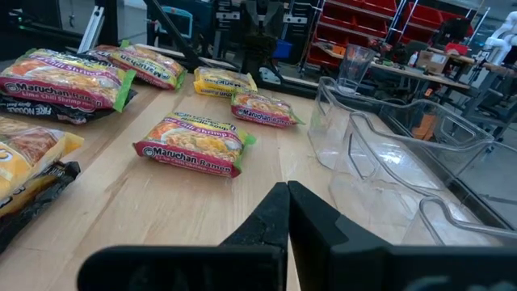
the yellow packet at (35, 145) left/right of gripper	Left.
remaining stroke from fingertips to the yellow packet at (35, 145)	10 centimeters.
